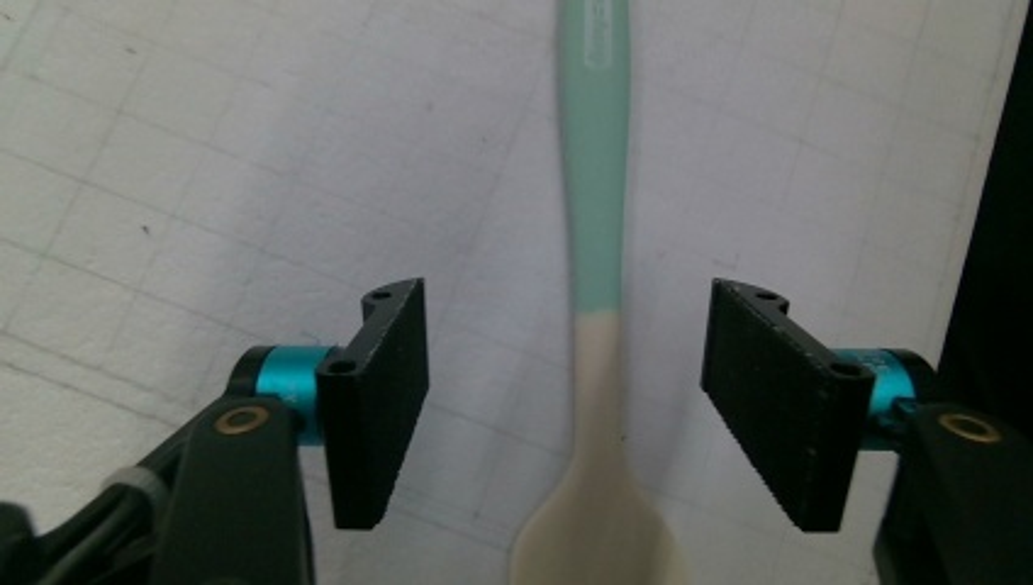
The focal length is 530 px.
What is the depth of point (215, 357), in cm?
12.4
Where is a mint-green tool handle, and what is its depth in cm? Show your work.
Position in the image: (593, 40)
Edge pixels: (564, 156), (624, 156)
Apparent span = 624 − 564 = 60 px
True span ≈ 1.6 cm
Depth = focal length × true span / apparent span = 530 × 1.6 / 60 = 14.1 cm
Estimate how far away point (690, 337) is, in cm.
13.2
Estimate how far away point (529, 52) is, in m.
0.140
